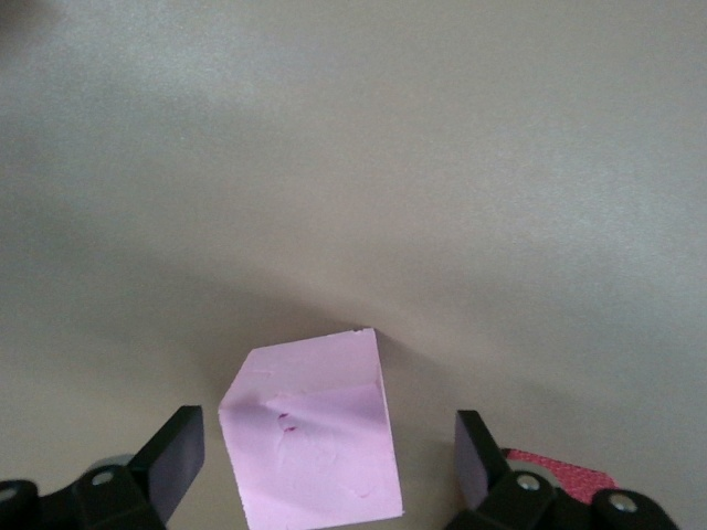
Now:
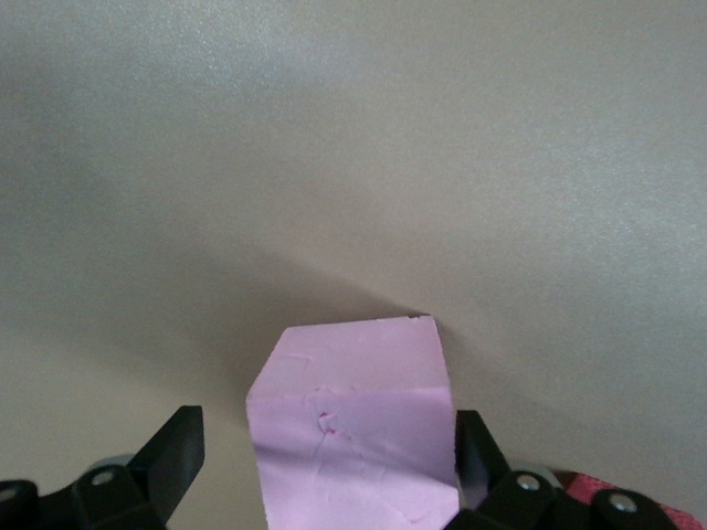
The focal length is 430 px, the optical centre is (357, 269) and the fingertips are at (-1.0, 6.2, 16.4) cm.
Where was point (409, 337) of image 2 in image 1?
[352, 347]
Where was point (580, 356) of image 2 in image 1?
[501, 348]
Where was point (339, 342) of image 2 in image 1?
[295, 357]
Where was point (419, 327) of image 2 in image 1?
[361, 338]
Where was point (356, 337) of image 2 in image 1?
[309, 351]
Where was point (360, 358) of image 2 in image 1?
[310, 366]
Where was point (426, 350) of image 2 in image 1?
[364, 355]
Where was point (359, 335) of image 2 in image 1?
[311, 349]
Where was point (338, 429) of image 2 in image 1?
[296, 426]
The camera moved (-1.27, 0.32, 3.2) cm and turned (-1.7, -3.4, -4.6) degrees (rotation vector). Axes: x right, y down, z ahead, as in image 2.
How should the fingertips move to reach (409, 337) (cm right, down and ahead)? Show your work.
In image 1: (352, 347)
Lens distortion: small
Without the rotation = (352, 347) rotated by (1.7, 3.4, 4.6) degrees = (372, 334)
Shift in x = 372 - 409 = -37 px
Pixels from centre = 372 - 357 = 15 px
Depth = (focal length · move right - pixels from centre · move ahead) / shift = (430 · (-1.27) - 15 · 3.2) / (-37) = (-546.1 - 48) / (-37) = -594.1 / (-37) = 16.1 cm
Right of the camera = (x - centre x) · depth / focal length = (409 - 357) · 16.1 / 430 = 1.9 cm
Down from the camera = (y - centre y) · depth / focal length = (337 - 269) · 16.1 / 430 = 2.5 cm
From the fingertips = (right, down, depth) - fingertips = (1.9, 2.5, 16.1) - (-1.0, 6.2, 16.4) = (2.9, -3.7, -0.3) cm
If I closed now, would that point be between the fingertips? no
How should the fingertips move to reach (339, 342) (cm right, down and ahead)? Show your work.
In image 1: (295, 357)
Lens distortion: small
Without the rotation = (295, 357) rotated by (1.7, 3.4, 4.6) degrees = (315, 339)
Shift in x = 315 - 339 = -24 px
Pixels from centre = 315 - 357 = -42 px
Depth = (focal length · move right - pixels from centre · move ahead) / shift = (430 · (-1.27) - (-42) · 3.2) / (-24) = (-546.1 - (-134.4)) / (-24) = -411.7 / (-24) = 17.2 cm
Right of the camera = (x - centre x) · depth / focal length = (339 - 357) · 17.2 / 430 = -0.7 cm
Down from the camera = (y - centre y) · depth / focal length = (342 - 269) · 17.2 / 430 = 2.9 cm
From the fingertips = (right, down, depth) - fingertips = (-0.7, 2.9, 17.2) - (-1.0, 6.2, 16.4) = (0.3, -3.3, 0.8) cm
If I closed now, would that point be between the fingertips? no
